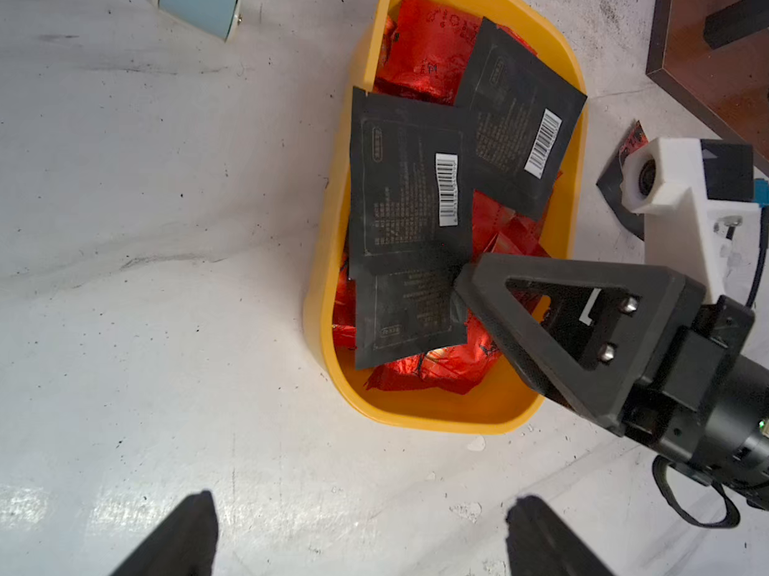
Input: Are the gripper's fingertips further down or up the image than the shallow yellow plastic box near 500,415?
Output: down
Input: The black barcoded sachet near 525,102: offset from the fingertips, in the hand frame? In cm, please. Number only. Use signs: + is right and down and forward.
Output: 9, -7, 20
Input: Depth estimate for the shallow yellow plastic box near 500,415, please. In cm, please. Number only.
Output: 25
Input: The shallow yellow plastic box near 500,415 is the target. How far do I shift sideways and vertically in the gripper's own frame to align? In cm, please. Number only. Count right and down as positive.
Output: 8, 9
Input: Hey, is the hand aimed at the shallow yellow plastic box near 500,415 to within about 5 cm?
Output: no
